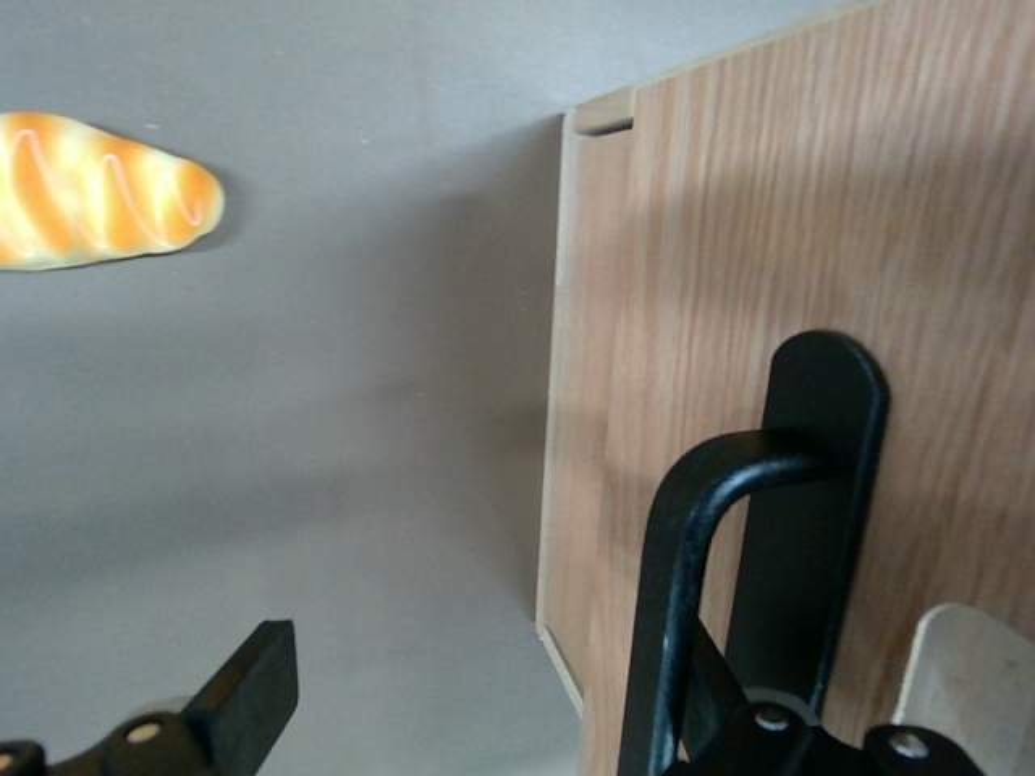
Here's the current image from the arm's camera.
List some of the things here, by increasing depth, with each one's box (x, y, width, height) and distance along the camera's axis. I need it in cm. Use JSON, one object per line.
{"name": "wooden cabinet", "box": [539, 0, 496, 776], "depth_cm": 12.9}
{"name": "toy bread", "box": [0, 113, 223, 157], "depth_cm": 26.2}

